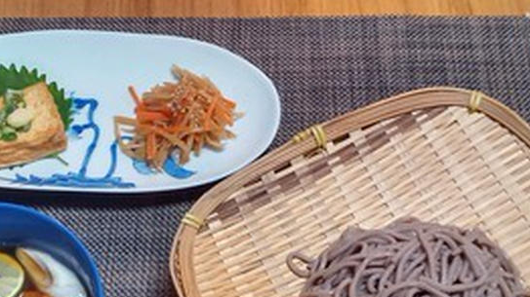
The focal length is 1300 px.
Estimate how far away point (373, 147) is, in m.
0.809
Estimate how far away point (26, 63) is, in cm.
88.7
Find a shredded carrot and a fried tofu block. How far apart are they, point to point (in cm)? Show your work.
Shredded carrot: pixel (176, 120), depth ~ 84.6 cm
Fried tofu block: pixel (7, 150), depth ~ 84.6 cm
Difference across the image ~ 11.2 cm
Depth difference = 84.6 - 84.6 = 0.0 cm
Total distance = sqrt(difference across the image**2 + depth difference**2) = sqrt(11.2**2 + 0.0**2) = 11.2 cm
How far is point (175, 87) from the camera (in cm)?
86.3
